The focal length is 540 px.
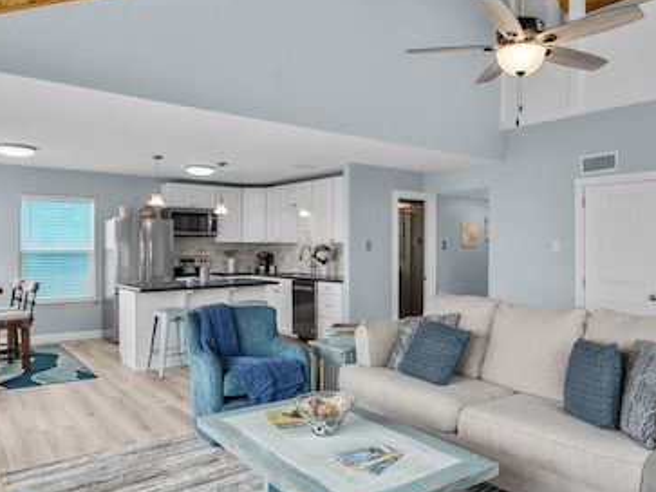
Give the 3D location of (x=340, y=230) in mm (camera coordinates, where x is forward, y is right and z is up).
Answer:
(6805, 187, 199)

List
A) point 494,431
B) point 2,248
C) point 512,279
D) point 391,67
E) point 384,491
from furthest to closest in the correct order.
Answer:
point 2,248
point 512,279
point 391,67
point 494,431
point 384,491

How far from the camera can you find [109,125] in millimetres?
4614

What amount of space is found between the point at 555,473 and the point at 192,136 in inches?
155

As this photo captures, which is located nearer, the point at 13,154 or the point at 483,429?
the point at 483,429

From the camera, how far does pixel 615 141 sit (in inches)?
195

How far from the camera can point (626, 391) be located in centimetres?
245

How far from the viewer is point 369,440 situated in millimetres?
2412

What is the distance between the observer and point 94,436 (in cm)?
396

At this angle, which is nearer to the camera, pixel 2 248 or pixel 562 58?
pixel 562 58

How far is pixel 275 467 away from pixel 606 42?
4838 mm

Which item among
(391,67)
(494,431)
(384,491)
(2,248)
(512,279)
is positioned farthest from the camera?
(2,248)

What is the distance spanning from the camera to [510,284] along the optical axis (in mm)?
5944

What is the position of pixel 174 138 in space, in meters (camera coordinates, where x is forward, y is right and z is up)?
(5.08, -1.37, 0.99)

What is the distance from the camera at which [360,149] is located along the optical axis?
5.48 metres

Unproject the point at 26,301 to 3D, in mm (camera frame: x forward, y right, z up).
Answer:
(6261, -3230, -588)

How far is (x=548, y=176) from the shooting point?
5.54 metres

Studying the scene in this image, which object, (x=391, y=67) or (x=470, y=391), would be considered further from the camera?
(x=391, y=67)

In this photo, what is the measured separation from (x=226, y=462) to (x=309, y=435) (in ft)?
3.71

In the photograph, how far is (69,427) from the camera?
4.16m

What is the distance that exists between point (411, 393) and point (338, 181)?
159 inches

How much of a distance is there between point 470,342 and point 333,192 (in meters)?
3.80

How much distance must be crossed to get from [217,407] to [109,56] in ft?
7.74
